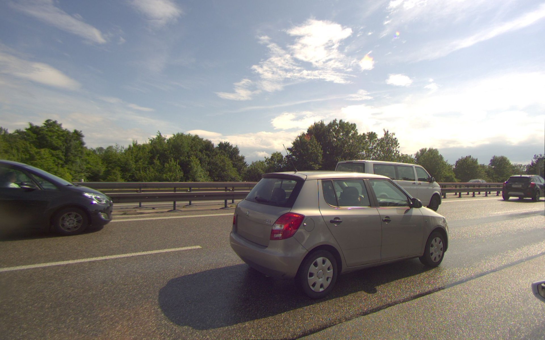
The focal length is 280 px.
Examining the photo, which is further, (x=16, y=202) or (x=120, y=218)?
(x=120, y=218)

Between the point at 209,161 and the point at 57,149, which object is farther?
the point at 209,161

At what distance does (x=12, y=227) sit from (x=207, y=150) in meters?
54.4

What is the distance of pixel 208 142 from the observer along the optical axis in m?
60.5

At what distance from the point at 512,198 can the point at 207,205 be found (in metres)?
18.4

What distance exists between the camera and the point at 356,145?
48877 millimetres

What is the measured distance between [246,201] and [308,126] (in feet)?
167

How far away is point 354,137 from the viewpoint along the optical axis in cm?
5424

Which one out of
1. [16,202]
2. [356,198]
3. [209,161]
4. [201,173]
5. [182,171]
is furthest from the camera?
[209,161]

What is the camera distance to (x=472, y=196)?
1898cm

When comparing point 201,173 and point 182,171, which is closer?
point 201,173

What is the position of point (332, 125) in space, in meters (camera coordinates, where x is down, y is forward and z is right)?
(-8.50, 53.56, 11.14)

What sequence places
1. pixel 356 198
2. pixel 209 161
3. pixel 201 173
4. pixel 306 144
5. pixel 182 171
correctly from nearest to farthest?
1. pixel 356 198
2. pixel 306 144
3. pixel 201 173
4. pixel 182 171
5. pixel 209 161

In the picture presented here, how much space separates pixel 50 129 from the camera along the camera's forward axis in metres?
48.6

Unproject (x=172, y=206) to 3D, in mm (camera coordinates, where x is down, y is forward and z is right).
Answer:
(1203, 10198, -3740)

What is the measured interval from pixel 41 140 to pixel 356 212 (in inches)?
2251

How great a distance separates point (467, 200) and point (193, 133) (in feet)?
220

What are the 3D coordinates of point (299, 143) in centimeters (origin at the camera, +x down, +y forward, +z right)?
(-430, 4430, 391)

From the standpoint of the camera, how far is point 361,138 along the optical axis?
52801 millimetres

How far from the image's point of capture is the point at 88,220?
7521 mm

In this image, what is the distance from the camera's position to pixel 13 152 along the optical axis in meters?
38.0

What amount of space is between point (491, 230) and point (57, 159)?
56.8 metres

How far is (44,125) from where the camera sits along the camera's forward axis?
1835 inches
